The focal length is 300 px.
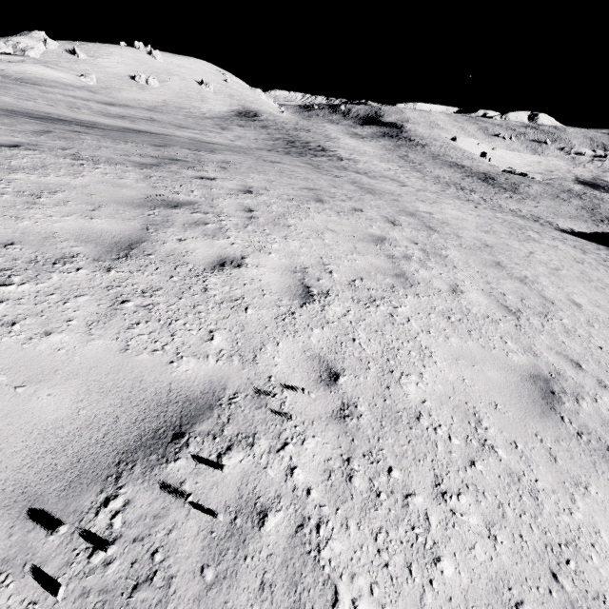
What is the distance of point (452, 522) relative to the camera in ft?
6.57

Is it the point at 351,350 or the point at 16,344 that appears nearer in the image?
the point at 16,344

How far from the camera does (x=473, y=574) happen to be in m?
1.79

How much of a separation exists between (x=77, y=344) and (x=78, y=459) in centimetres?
93

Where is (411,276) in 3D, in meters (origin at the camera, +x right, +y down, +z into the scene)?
(1.93, -0.51, 5.48)

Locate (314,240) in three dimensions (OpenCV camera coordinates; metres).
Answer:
(0.18, -1.16, 5.52)

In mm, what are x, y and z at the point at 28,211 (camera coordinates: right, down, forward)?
(-3287, -1103, 3621)

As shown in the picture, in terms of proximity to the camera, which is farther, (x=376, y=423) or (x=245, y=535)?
(x=376, y=423)

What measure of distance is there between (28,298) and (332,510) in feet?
9.39

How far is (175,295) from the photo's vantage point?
3.09 m

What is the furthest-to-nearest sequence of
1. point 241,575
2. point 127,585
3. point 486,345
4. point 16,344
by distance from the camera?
point 486,345, point 16,344, point 241,575, point 127,585

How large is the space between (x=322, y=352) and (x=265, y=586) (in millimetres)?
1828

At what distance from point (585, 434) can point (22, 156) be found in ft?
28.2

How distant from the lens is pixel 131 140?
957 centimetres

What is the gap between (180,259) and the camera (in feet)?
12.1

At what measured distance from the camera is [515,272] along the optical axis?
832 cm

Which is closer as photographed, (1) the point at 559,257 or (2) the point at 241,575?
(2) the point at 241,575

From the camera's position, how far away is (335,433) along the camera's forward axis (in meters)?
2.31

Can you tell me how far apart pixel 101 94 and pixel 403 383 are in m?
102

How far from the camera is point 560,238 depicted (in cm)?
2248

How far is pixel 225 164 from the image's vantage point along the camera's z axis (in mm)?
9859

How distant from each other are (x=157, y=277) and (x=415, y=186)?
31.9 meters

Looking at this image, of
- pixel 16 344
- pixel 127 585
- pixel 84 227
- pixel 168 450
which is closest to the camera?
pixel 127 585
